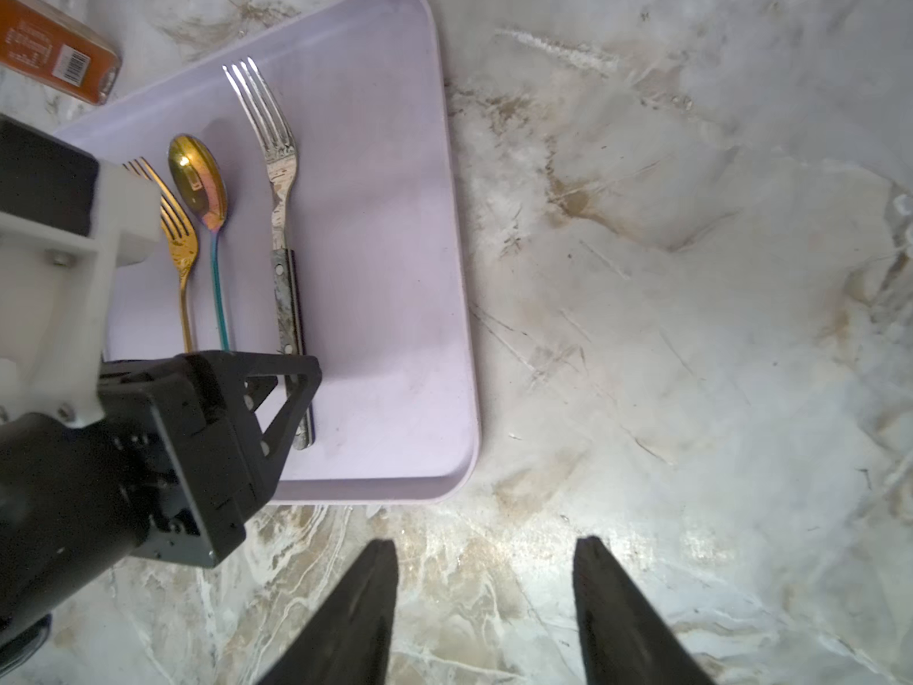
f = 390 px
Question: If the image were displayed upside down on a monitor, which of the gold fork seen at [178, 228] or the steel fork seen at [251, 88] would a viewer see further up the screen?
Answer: the gold fork

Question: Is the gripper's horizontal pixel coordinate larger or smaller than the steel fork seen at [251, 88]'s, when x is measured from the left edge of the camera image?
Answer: larger

